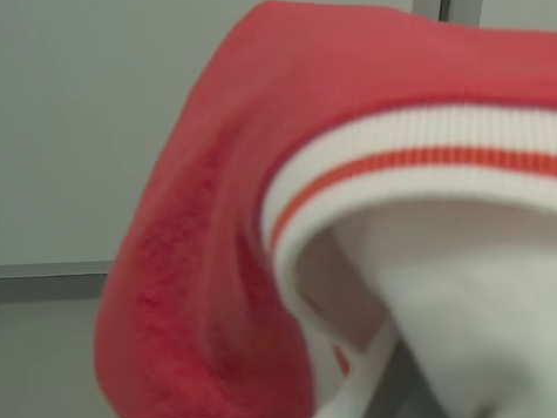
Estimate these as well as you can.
what is distance between the surface at (138, 107) and the surface at (69, 389) Answer: 13.2 inches
How much more remote from the camera is the surface at (28, 264) than the surface at (177, 52)? Answer: 6.4 inches
In this picture, how far from the camera is the surface at (190, 13)? Answer: 26.4 inches
From the camera, how far is the surface at (69, 389)? Answer: 29.9 inches
From this vantage point, how far off is the surface at (2, 351)? Answer: 32.0 inches
The surface at (27, 71) is less than 13 inches from camera, true? Answer: nope
If you measured straight from the surface at (190, 13) to the surface at (27, 71) with a ruler, what would you get? Answer: 7.2 inches
Taking depth into account, what's the distance between the surface at (28, 264) and the surface at (177, 52)? Answer: 14.0 inches
